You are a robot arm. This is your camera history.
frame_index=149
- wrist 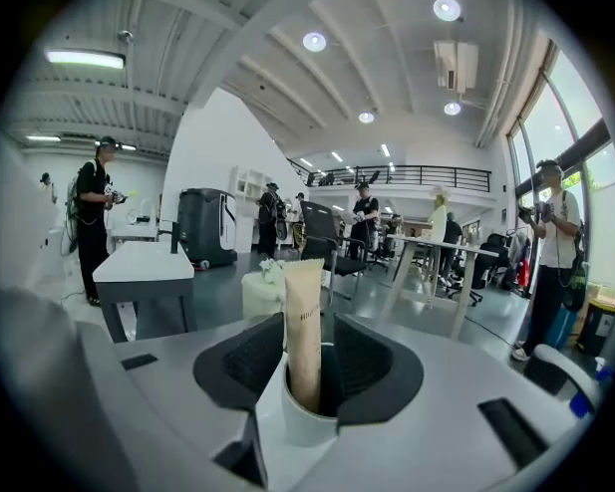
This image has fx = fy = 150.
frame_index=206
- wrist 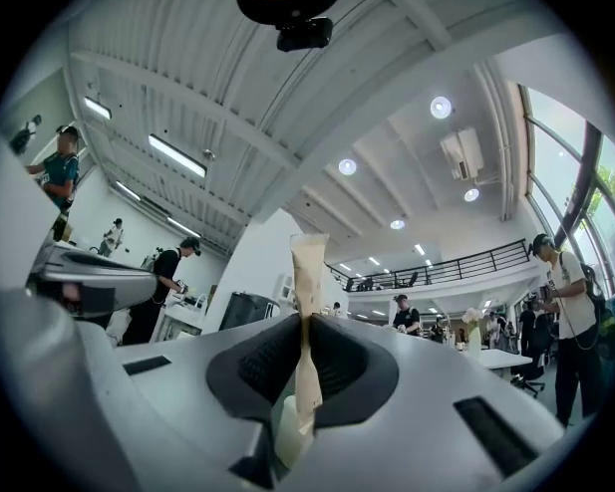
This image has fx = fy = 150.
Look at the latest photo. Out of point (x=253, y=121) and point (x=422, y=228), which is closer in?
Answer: Point (x=253, y=121)
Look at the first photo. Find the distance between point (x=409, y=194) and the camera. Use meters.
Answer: 4.58 m
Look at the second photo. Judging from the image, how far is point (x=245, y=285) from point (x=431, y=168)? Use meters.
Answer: 5.93 m
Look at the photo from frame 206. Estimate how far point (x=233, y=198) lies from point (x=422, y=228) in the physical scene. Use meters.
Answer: 6.58 m
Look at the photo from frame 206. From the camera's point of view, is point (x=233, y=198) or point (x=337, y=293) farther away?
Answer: Point (x=337, y=293)
